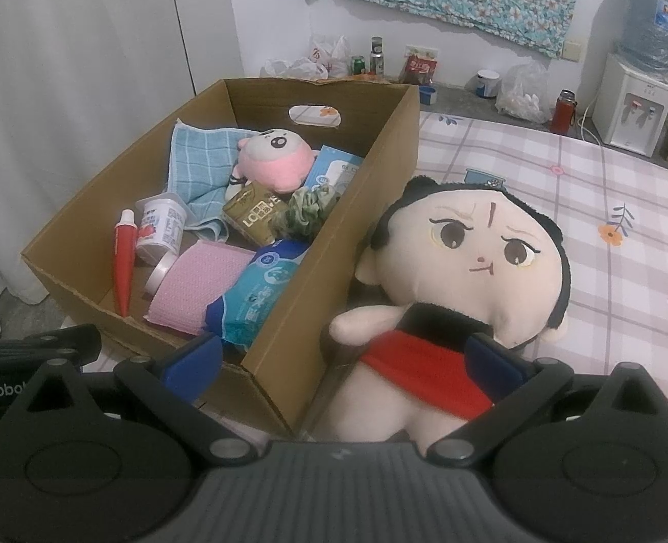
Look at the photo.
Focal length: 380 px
Taking depth into account, pixel [82, 529] and the checked bedsheet near [592, 191] are 580 mm apart.
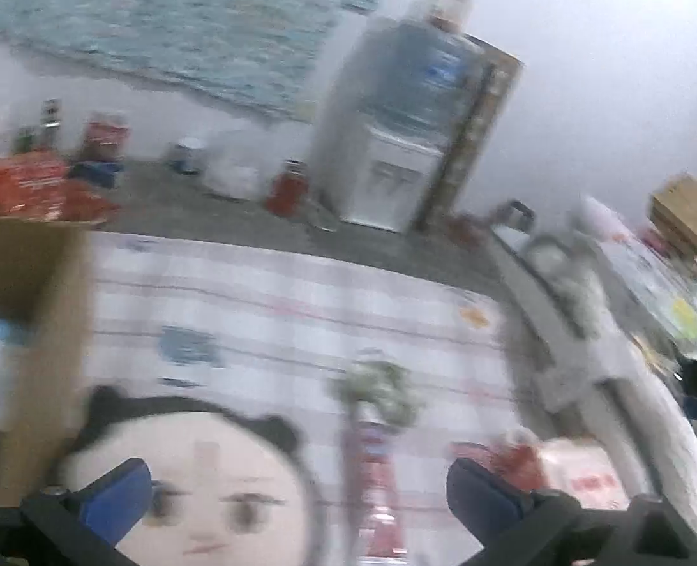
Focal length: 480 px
Taking depth into account, pixel [367, 129] and the checked bed cover near [295, 312] are 1218 mm apart.
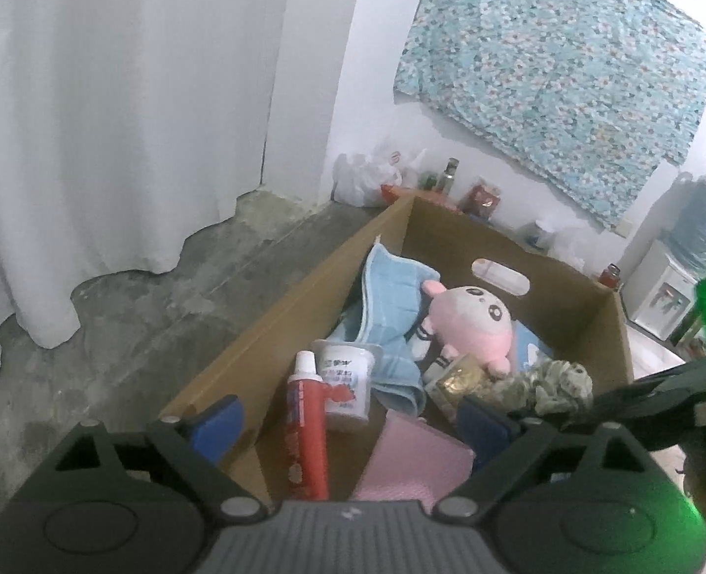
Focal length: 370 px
Taking depth into account, the blue towel near [391, 298] and the pink plush toy near [470, 327] are 83 mm apart.
